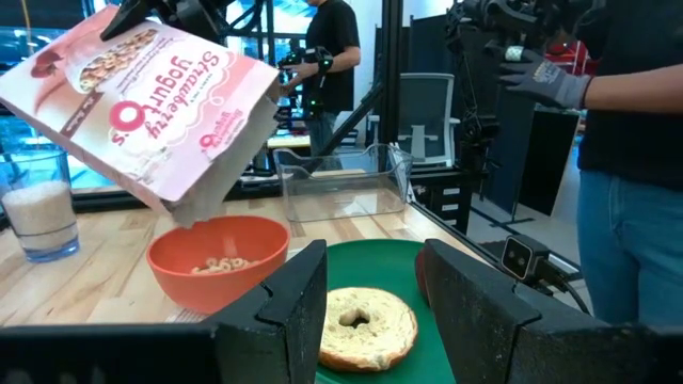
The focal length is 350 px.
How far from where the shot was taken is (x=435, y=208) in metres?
0.89

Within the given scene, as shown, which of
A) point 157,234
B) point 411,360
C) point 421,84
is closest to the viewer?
point 411,360

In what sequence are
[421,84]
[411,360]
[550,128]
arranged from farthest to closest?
[550,128] → [421,84] → [411,360]

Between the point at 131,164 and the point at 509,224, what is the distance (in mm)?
3026

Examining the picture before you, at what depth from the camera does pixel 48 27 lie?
3.23m

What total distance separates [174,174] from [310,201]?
0.964ft

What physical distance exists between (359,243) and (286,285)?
0.40m

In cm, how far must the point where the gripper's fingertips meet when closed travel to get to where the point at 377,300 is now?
26.3

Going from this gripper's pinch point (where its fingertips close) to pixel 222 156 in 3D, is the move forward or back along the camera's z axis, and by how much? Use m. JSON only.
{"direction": "forward", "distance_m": 0.271}

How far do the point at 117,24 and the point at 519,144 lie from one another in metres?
3.02

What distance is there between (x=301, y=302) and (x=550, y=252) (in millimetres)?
435

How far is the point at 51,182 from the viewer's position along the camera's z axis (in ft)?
1.54

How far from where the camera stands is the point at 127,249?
527mm

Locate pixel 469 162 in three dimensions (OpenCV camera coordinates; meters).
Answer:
(0.326, -0.087, 0.906)

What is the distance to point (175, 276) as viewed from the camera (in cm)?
31.9

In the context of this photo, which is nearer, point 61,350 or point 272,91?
point 61,350

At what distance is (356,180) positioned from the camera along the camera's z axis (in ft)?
2.08

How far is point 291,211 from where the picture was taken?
62.4 cm

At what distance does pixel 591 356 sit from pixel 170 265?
1.357 ft

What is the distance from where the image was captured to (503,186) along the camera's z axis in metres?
3.08

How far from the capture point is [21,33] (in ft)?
10.40

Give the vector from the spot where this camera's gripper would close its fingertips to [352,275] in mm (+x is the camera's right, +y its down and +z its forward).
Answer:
(0, 81, 321)

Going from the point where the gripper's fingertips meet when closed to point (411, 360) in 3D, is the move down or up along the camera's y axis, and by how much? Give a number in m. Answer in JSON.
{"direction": "down", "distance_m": 0.127}

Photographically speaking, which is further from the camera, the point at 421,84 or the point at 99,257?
the point at 421,84

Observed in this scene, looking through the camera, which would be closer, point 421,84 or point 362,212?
point 362,212

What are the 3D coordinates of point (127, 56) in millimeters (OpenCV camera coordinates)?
(-267, -172, 420)

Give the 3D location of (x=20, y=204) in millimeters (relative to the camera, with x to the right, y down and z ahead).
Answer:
(-428, 11, 452)
